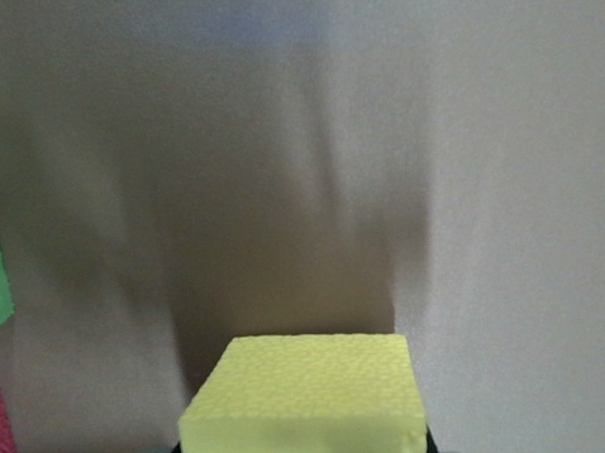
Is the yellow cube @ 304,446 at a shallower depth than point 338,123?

yes

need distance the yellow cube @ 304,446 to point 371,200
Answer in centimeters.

8

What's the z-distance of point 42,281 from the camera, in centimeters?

17

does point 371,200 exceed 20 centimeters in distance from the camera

no

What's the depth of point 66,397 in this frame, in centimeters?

18

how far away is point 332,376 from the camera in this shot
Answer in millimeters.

135

